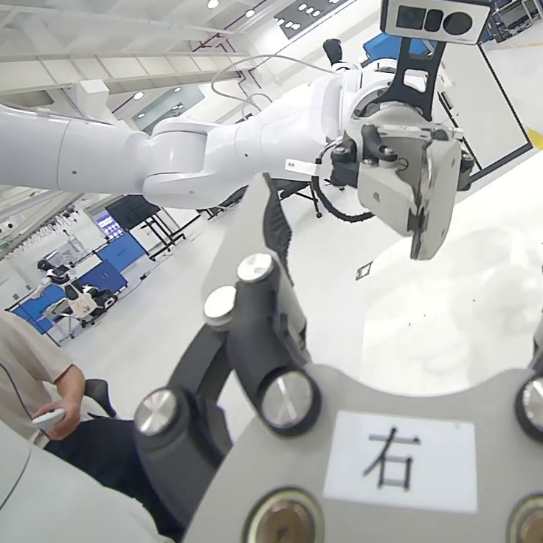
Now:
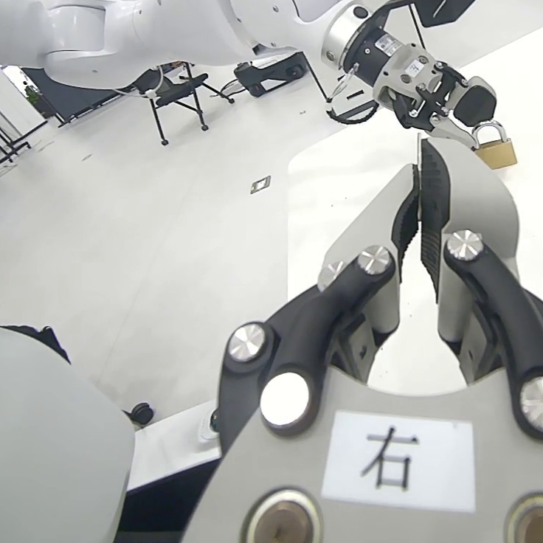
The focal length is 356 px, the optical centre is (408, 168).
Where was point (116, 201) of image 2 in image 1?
hidden
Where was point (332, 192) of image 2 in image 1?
[411, 300]
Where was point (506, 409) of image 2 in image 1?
on the gripper
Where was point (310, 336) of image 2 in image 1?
on the gripper
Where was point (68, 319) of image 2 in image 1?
hidden
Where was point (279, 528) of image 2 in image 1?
on the gripper
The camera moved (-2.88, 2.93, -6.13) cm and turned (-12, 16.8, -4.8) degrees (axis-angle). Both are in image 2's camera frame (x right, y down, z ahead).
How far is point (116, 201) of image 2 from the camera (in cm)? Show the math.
In image 1: hidden, so can't triangulate
Depth ≈ 294.6 cm
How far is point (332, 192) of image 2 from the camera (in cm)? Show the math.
In image 1: (411, 300)
Lens distortion: small
Corrected for the turn = (411, 300) rotated by (12, -16.8, 4.8) degrees = (298, 219)
Parallax in x = 298 − 332 = -34 px
Pixels from centre = 298 − 408 = -110 px
Depth = (focal length × move right − pixels from centre × move ahead) / parallax = (356 × (-2.88) − (-110) × (-6.13)) / (-34) = (-1025.28 − 674.3) / (-34) = -1699.58 / (-34) = 50.0 cm
